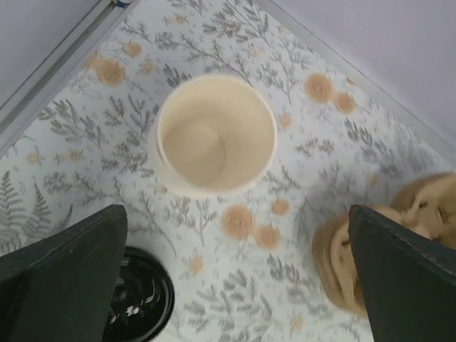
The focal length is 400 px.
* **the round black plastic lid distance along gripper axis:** 5.4 cm
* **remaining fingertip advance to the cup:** 19.3 cm
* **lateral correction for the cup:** Left 3.1 cm
